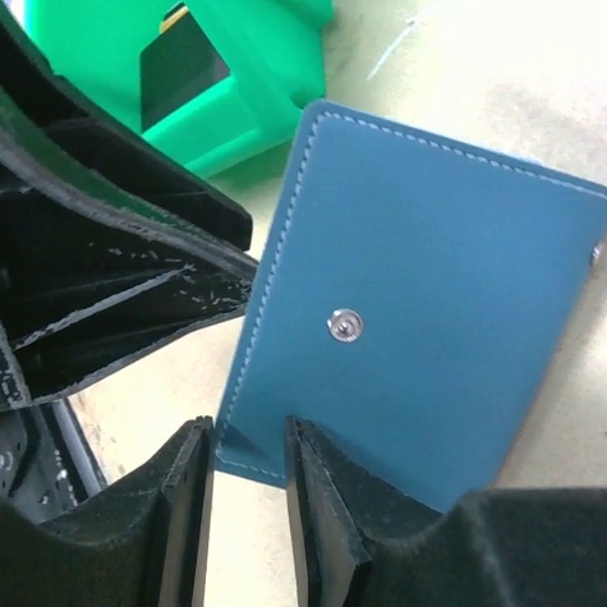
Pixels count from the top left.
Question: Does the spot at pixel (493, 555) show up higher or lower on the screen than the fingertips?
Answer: Lower.

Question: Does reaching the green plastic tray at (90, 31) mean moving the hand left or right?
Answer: Left.

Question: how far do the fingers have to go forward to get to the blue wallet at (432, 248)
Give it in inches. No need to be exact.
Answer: 1 in.

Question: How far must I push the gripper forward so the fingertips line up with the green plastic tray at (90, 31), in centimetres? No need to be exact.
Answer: 20 cm.

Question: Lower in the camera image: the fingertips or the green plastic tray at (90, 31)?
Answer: The fingertips.

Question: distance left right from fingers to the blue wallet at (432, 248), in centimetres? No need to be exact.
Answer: Right by 5 cm.

